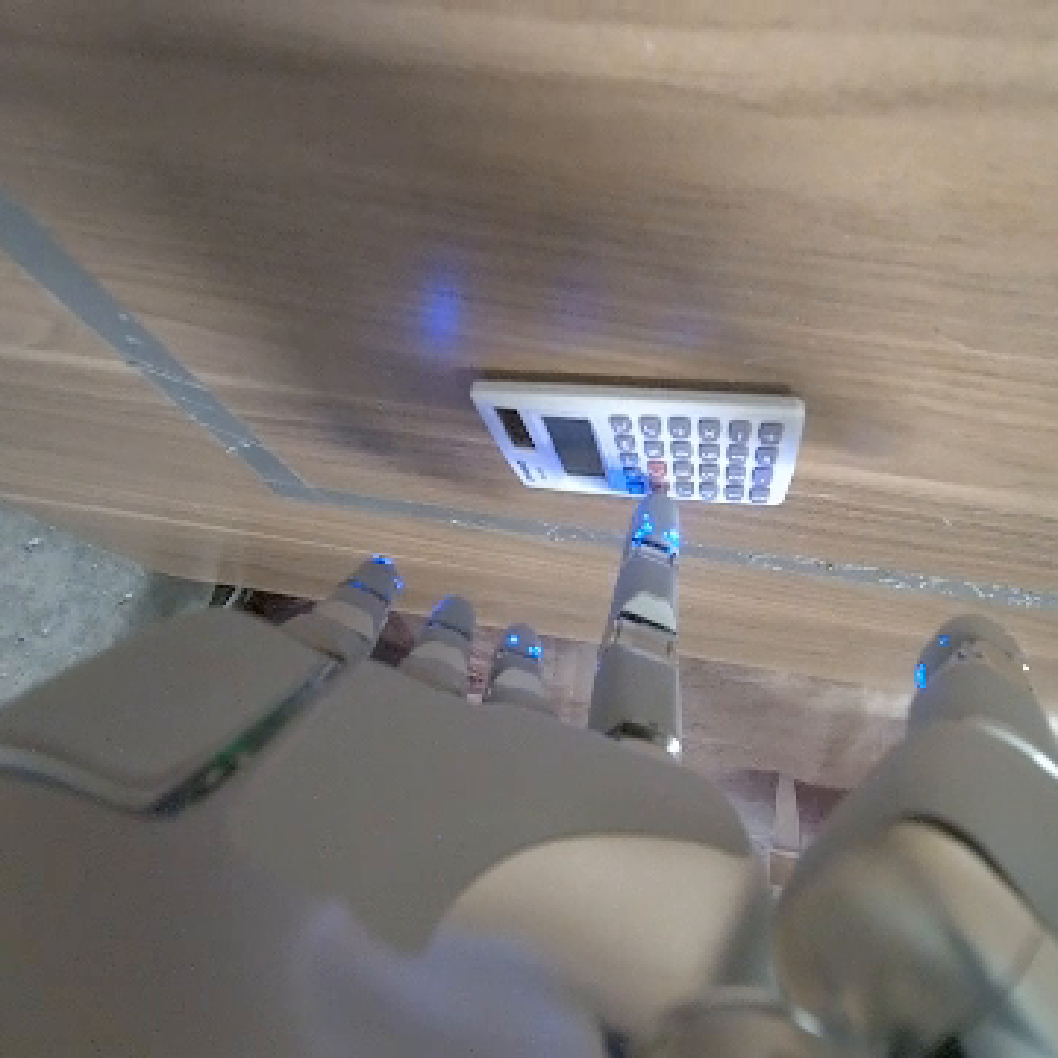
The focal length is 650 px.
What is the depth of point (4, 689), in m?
0.43
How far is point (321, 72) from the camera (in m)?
0.10
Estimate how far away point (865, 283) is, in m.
0.12
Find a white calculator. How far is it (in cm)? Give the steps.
Pixel: (595, 439)
Opposite edges: (495, 435), (798, 451)
Size in pixels = sqrt((798 - 495)^2 + (451 - 435)^2) = 303 px
True size ≈ 8.4 cm
Depth = focal length * true size / size in pixels = 650 * 8.4 / 303 = 18.0 cm
